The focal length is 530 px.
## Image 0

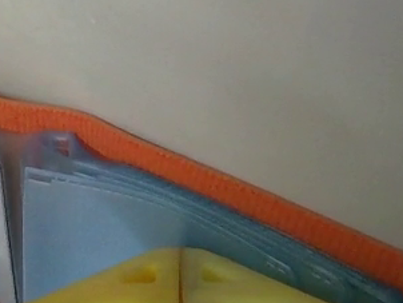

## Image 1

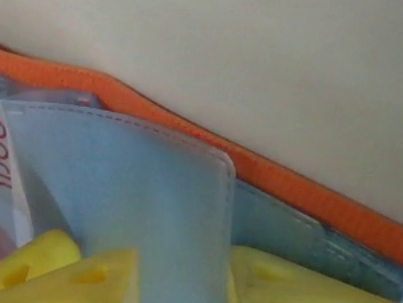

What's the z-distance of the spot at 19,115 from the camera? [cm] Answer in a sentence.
Seen from the camera, the spot at 19,115 lies at a depth of 10.7 cm.
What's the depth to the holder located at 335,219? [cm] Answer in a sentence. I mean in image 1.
Relative to the camera, the holder located at 335,219 sits at a depth of 8.2 cm.
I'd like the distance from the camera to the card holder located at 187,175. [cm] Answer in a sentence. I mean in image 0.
The estimated depth of the card holder located at 187,175 from the camera is 9.2 cm.
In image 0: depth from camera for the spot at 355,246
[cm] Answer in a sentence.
The camera sees the spot at 355,246 at a depth of 8.0 cm.
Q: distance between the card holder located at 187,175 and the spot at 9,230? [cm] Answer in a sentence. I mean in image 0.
Measured in 3D, the distance from the card holder located at 187,175 to the spot at 9,230 is 4.8 cm.
